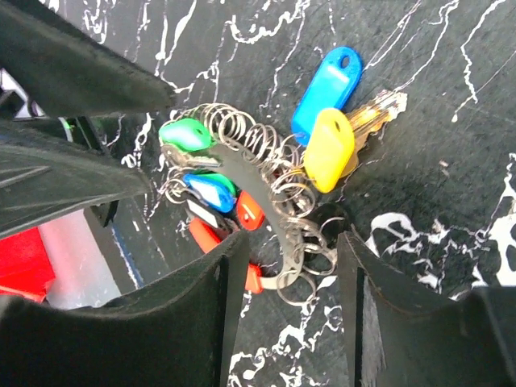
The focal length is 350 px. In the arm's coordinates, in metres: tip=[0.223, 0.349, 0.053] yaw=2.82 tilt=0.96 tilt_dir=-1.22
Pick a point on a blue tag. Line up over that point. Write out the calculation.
Blue tag: at (338, 74)
Spot straight below the gripper: (340, 222)
Gap right in the image ≈ 0.004 m
Gap up in the image ≈ 0.070 m
Image right, in the arm's axes = (cos(yaw), sin(yaw)) = (cos(2.82), sin(2.82)) = (-0.949, 0.316)
Image up, in the arm's axes = (-sin(yaw), cos(yaw)) = (-0.316, -0.949)
Move = gap right * image right + gap up * image up = 0.004 * (-0.949, 0.316) + 0.070 * (-0.316, -0.949) = (-0.026, -0.065) m
Goal = tip + move = (0.223, 0.349) + (-0.026, -0.065) = (0.197, 0.284) m
Distance to move = sqrt((-0.026)^2 + (-0.065)^2) = 0.070 m
Already lined up (within 0.02 m)? 0.070 >= 0.02, so no
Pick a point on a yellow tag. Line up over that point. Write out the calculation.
Yellow tag: at (330, 145)
Spot straight below the gripper: (340, 222)
Gap right in the image ≈ 0.009 m (measured in the arm's xy plane; from this camera angle, the point appears left of the landing spot)
Gap up in the image ≈ 0.039 m
Image right, in the arm's axes = (cos(yaw), sin(yaw)) = (cos(2.82), sin(2.82)) = (-0.949, 0.316)
Image up, in the arm's axes = (-sin(yaw), cos(yaw)) = (-0.316, -0.949)
Move = gap right * image right + gap up * image up = 0.009 * (-0.949, 0.316) + 0.039 * (-0.316, -0.949) = (-0.021, -0.034) m
Goal = tip + move = (0.223, 0.349) + (-0.021, -0.034) = (0.202, 0.315) m
Distance to move = sqrt((-0.021)^2 + (-0.034)^2) = 0.040 m
Already lined up (within 0.02 m)? 0.040 >= 0.02, so no
